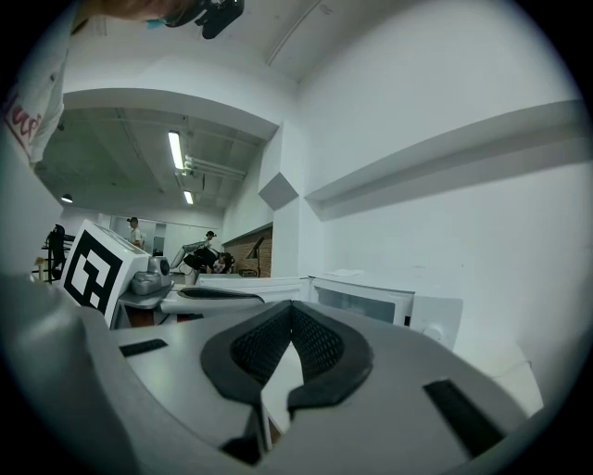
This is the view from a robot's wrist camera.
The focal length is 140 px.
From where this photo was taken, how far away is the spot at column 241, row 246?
approximately 301.7 cm

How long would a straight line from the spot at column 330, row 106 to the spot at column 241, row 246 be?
approximately 294.3 cm

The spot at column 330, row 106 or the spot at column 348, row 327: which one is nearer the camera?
the spot at column 348, row 327

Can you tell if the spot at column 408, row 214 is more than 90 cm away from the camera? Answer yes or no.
no

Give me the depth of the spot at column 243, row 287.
approximately 38.3 cm

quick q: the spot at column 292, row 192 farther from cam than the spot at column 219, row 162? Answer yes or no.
no

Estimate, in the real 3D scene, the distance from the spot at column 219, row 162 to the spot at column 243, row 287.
approximately 376.6 cm

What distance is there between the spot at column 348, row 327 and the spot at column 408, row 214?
approximately 68.2 cm

